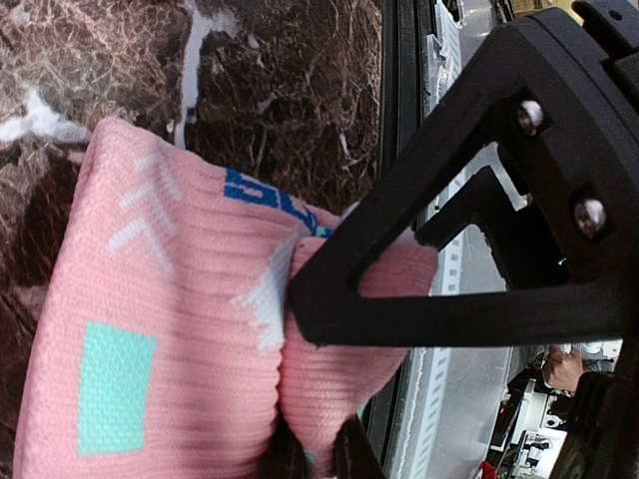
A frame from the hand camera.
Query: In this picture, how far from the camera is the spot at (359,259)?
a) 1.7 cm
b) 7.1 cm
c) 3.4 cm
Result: b
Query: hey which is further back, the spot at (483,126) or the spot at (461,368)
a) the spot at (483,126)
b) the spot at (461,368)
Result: b
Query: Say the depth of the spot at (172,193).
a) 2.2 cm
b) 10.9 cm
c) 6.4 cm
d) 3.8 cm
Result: c
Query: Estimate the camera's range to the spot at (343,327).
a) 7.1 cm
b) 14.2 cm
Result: a
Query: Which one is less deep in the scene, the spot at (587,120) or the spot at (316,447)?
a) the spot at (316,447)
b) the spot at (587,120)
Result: b
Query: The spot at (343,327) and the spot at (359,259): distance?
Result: 1.5 cm.
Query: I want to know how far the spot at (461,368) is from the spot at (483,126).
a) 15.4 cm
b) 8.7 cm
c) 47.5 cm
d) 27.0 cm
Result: d
